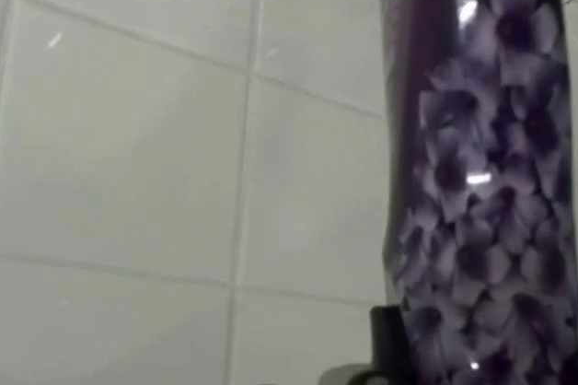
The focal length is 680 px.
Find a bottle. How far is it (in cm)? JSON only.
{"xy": [481, 261], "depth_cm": 14.1}
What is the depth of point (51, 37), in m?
0.288
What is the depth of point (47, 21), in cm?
28.8
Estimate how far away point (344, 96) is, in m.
0.374
